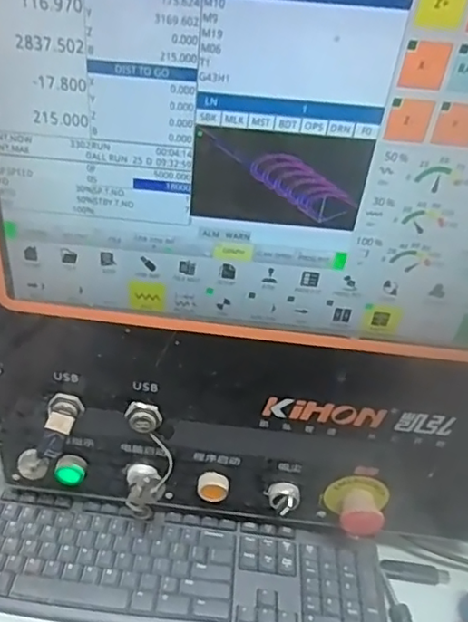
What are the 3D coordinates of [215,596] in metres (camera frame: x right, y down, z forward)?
(-0.017, 0.273, 0.536)

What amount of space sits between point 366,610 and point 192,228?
1.308ft

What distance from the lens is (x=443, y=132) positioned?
0.388 m

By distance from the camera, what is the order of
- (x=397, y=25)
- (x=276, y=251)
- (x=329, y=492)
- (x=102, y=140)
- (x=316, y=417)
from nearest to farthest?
1. (x=397, y=25)
2. (x=102, y=140)
3. (x=276, y=251)
4. (x=316, y=417)
5. (x=329, y=492)

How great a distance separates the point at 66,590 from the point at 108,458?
0.480 ft

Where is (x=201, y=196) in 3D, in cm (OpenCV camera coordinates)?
(-2.3, -7.8, 41.4)

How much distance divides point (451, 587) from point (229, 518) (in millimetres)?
237

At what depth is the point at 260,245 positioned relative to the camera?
17.13 inches

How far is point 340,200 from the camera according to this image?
1.356 feet

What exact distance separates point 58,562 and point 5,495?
0.347ft

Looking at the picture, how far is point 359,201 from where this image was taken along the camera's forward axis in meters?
0.413

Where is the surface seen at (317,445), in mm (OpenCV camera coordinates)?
(106, 172, 740)

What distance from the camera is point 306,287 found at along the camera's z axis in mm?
453

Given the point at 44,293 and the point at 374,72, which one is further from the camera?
the point at 44,293

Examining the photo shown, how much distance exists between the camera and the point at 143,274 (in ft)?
1.480

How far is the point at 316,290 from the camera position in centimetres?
45.4

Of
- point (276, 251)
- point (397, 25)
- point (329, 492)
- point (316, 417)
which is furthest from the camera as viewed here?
point (329, 492)

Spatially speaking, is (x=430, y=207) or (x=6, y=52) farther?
(x=430, y=207)

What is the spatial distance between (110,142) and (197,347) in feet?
0.554

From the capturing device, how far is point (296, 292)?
0.456 m

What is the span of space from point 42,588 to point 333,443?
1.264ft

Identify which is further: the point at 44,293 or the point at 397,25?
the point at 44,293

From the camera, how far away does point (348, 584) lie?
22.34 inches
